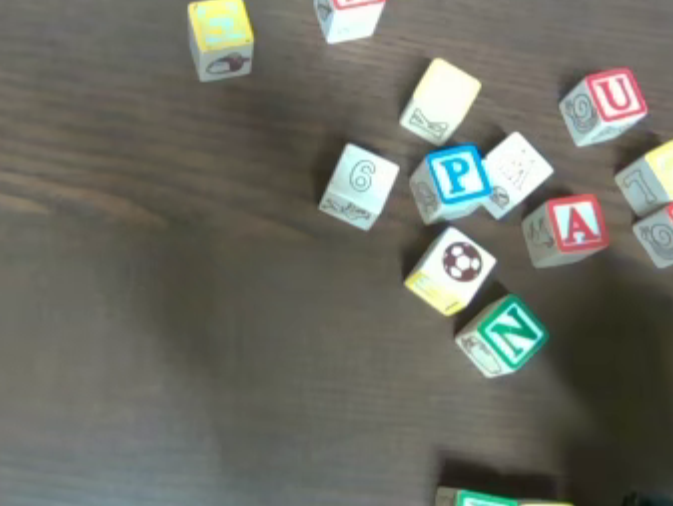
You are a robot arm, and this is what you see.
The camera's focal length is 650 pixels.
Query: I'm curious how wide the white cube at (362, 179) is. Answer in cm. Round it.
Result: 3 centimeters or so.
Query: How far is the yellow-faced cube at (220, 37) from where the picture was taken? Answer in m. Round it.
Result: It's 0.34 meters away.
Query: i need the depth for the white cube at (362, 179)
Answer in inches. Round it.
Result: Its depth is about 13 inches.
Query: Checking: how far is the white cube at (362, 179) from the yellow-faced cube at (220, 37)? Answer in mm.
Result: approx 106 millimeters
